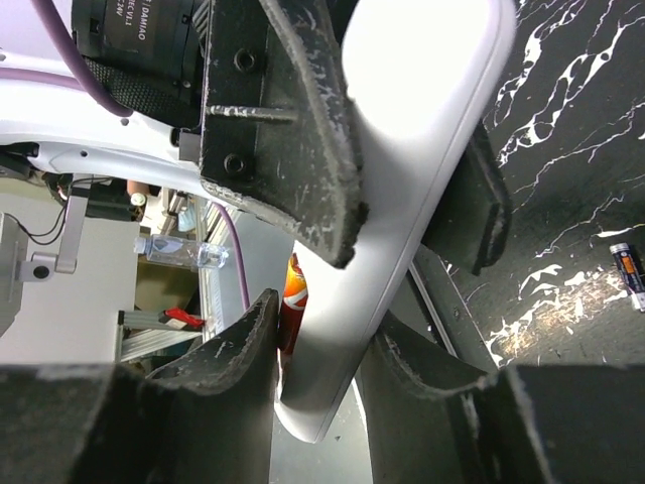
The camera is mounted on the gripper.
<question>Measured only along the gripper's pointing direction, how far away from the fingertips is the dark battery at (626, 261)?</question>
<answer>Counting only the direction the gripper points, the dark battery at (626, 261) is ahead of the jaw tips by 7 cm.</answer>
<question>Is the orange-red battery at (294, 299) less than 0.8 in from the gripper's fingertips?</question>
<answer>Nope</answer>
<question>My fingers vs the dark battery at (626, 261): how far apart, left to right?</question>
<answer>To line the gripper up with the dark battery at (626, 261), it needs to move 19 cm right.</answer>
